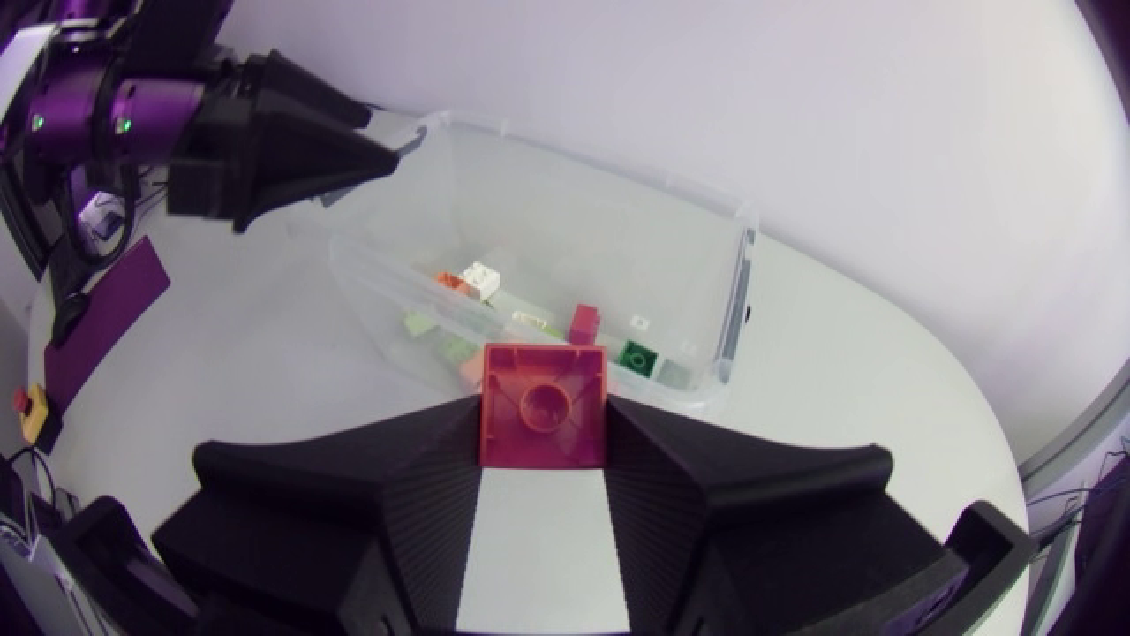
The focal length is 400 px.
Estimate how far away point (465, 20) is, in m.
0.548
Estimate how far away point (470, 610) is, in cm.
21.7
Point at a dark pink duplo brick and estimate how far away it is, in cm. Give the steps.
Location: (542, 382)
Endpoints: (542, 345), (542, 469)
Apparent size = 469 − 345 = 124 px
True size ≈ 3.1 cm
Distance from the camera = focal length × true size ÷ apparent size = 400 × 3.1 ÷ 124 = 10.0 cm
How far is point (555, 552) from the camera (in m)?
0.253
